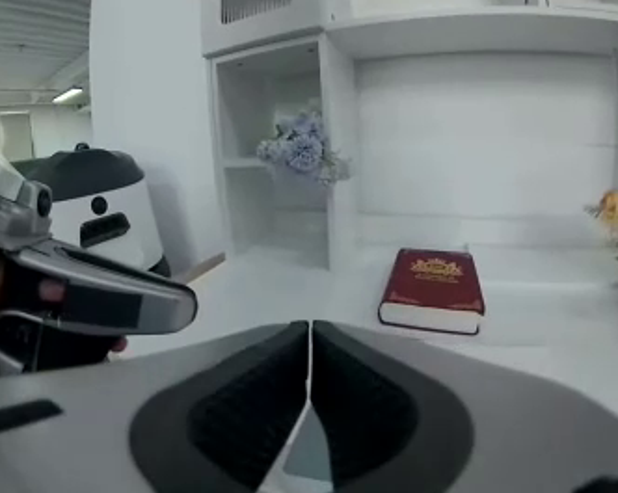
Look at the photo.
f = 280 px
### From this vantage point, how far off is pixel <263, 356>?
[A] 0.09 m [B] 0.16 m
[A]

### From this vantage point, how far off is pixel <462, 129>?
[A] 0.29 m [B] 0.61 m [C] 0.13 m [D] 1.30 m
[B]

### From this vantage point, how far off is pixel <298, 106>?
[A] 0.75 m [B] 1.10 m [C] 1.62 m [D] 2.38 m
[A]

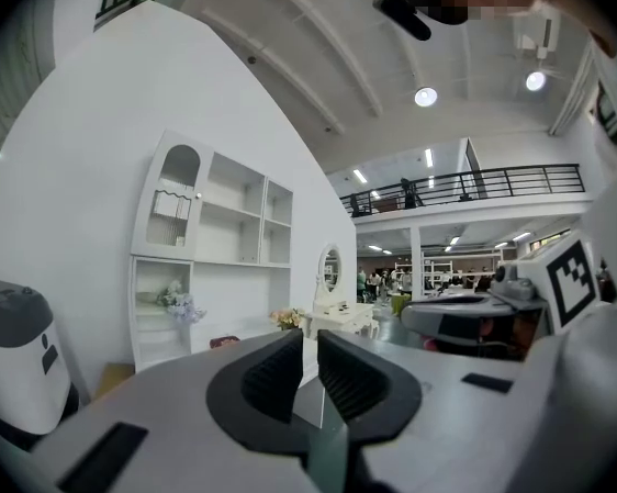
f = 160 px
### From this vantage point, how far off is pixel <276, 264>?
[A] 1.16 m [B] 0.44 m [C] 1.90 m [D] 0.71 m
[A]

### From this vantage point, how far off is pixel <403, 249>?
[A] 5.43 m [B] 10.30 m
[A]

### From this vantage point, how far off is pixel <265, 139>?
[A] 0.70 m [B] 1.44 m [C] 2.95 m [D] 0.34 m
[B]

